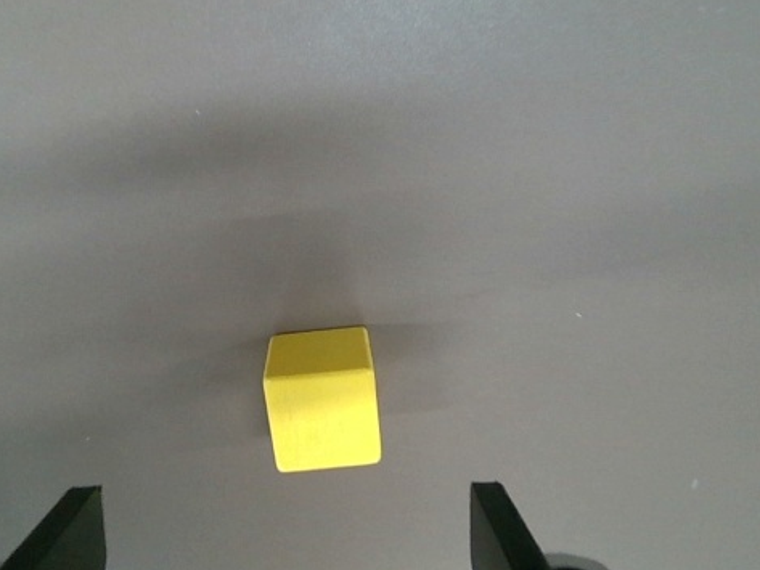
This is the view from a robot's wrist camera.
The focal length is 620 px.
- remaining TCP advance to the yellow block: 11.6 cm
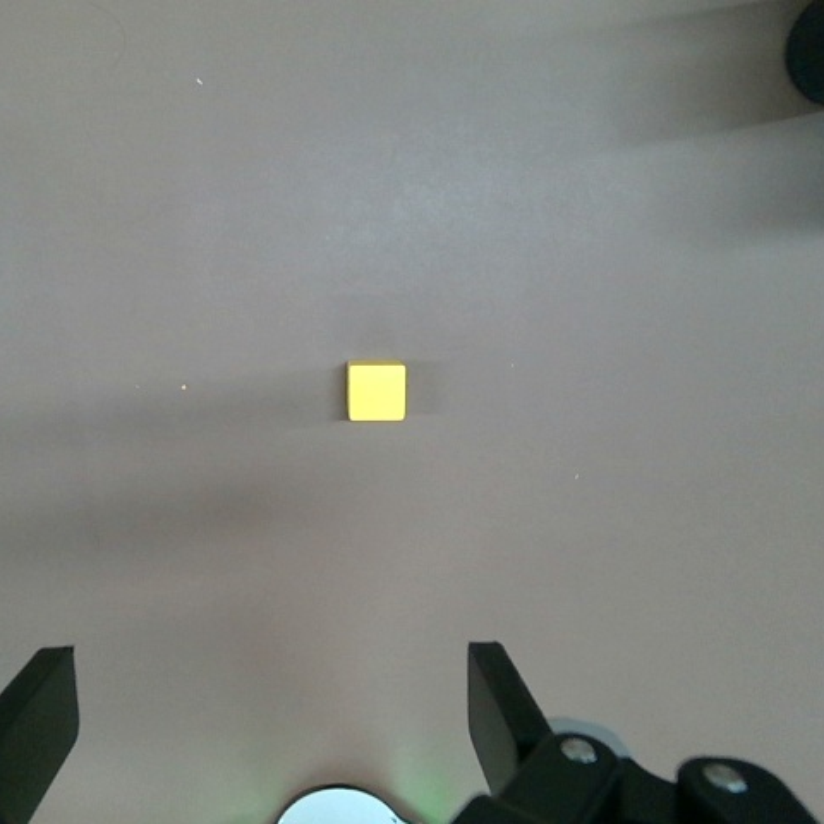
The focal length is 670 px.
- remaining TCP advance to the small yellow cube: 43.2 cm
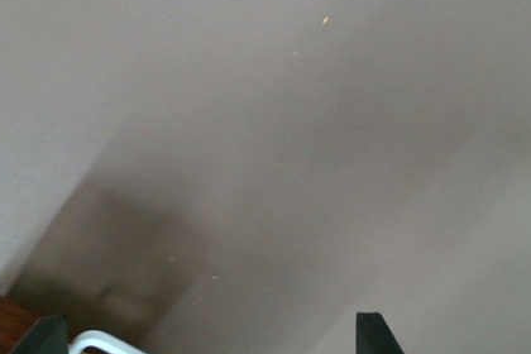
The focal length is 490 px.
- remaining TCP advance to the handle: 24.0 cm
